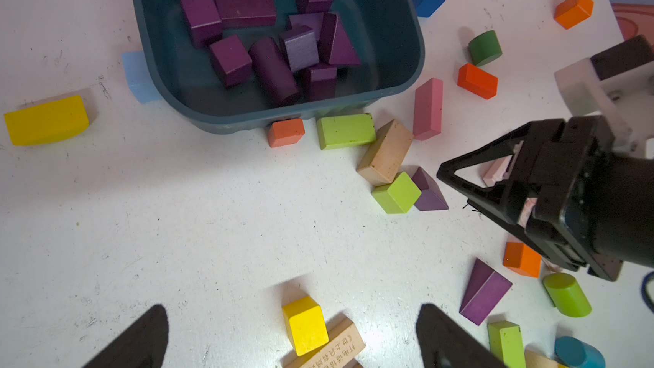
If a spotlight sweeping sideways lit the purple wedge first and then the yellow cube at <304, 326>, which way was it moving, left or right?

left

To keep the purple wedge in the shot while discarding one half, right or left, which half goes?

left

